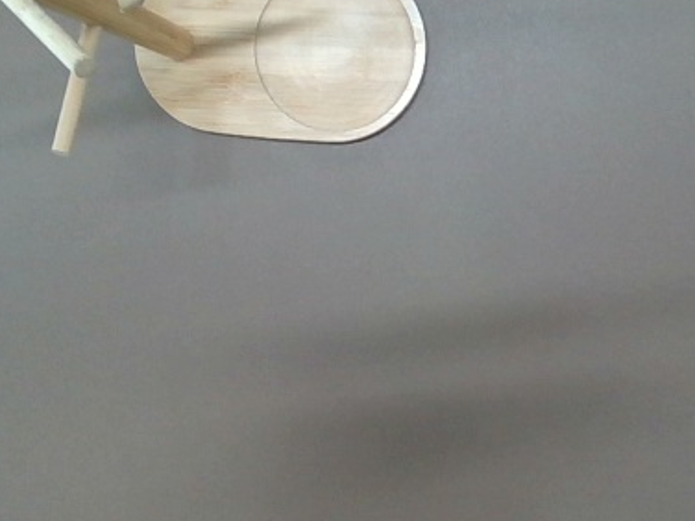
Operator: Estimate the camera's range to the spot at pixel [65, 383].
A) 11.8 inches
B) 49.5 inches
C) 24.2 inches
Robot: C
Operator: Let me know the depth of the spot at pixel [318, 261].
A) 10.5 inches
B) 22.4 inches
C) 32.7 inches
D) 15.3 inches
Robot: B
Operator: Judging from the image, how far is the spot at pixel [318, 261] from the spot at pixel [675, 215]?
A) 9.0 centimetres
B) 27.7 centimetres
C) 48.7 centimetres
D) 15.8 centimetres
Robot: B
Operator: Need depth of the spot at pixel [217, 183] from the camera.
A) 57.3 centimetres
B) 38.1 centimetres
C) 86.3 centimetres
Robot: A
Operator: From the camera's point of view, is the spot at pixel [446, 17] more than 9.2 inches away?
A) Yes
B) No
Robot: A
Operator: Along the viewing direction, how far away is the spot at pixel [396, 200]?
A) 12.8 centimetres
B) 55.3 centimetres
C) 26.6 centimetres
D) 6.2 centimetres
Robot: B
